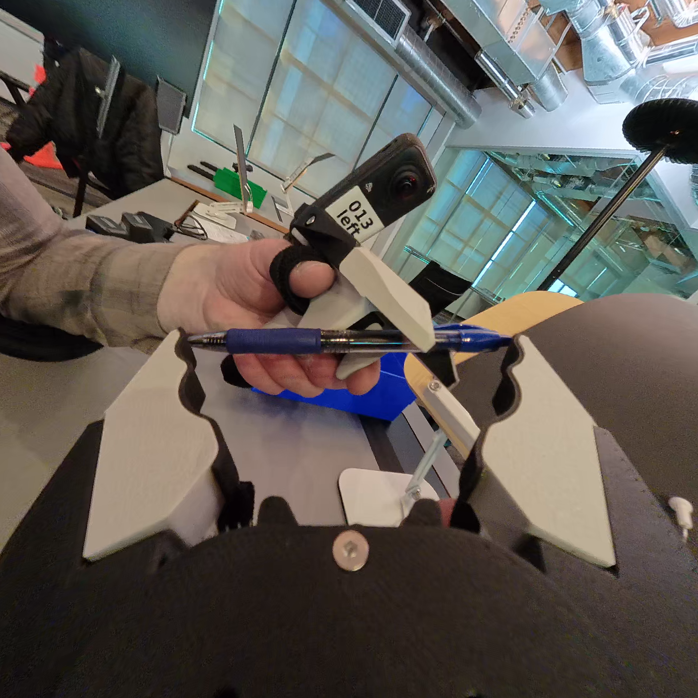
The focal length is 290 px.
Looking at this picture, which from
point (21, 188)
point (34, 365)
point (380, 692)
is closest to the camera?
point (380, 692)

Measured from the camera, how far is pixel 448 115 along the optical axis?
449.3cm

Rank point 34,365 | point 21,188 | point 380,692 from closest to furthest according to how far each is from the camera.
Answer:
point 380,692
point 21,188
point 34,365

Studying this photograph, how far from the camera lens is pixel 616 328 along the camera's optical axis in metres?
0.322

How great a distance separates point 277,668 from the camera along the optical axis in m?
0.038

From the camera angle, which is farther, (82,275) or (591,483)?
(82,275)

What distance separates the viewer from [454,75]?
4.096m

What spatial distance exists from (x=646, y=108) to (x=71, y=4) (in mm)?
3886

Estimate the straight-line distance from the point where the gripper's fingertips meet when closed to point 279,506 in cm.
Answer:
10.5

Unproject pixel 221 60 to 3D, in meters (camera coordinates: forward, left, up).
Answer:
(3.705, 1.617, 3.650)

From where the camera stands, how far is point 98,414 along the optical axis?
0.956ft

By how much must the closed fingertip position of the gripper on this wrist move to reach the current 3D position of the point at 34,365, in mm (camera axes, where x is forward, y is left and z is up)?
(148, 323, -32)

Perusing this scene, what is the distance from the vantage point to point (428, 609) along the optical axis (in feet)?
0.142

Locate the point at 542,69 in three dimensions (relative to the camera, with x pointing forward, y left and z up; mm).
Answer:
(2776, -1831, 2648)

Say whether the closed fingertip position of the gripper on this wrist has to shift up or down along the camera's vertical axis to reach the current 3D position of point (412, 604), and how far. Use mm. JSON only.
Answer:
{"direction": "down", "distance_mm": 53}

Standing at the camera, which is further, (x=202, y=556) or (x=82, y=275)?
(x=82, y=275)

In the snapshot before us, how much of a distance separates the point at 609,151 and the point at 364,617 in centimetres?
384.4

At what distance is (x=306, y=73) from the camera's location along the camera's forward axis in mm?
3983

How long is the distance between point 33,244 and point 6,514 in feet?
0.697

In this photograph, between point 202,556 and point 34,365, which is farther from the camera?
point 34,365

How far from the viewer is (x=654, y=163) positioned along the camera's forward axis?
4.278 ft

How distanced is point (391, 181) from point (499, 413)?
173 mm

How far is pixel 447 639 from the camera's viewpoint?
4.1 centimetres

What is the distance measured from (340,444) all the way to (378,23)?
4687 mm

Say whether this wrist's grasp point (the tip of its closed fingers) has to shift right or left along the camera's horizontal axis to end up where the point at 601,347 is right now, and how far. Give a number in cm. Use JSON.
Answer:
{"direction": "right", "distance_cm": 26.3}

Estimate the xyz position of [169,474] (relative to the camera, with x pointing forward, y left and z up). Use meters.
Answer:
(0.065, 0.040, -0.028)

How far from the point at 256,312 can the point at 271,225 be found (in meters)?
1.709
